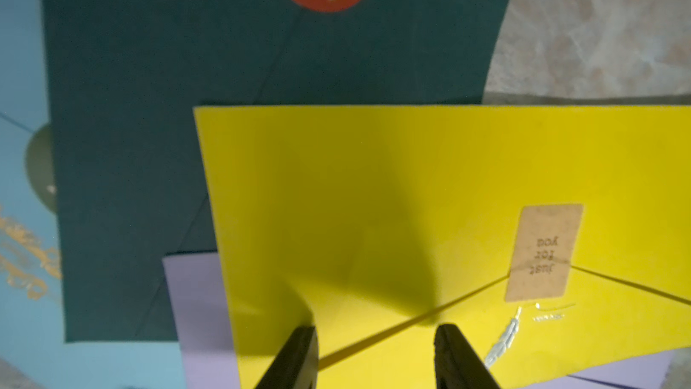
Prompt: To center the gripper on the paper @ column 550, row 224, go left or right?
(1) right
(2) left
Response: 1

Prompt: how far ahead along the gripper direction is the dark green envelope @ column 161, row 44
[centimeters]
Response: 1.6cm

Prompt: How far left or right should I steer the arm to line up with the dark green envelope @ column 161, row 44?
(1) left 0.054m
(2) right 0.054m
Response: 1

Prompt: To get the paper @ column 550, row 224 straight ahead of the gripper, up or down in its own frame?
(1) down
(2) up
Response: 2

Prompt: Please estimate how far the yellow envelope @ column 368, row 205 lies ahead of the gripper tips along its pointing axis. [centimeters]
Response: 1.2cm

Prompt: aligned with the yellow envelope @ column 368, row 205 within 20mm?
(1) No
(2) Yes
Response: 1

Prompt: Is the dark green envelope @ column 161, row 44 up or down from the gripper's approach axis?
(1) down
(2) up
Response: 2

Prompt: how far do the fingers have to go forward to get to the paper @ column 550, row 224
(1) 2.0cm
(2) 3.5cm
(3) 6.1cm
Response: 1

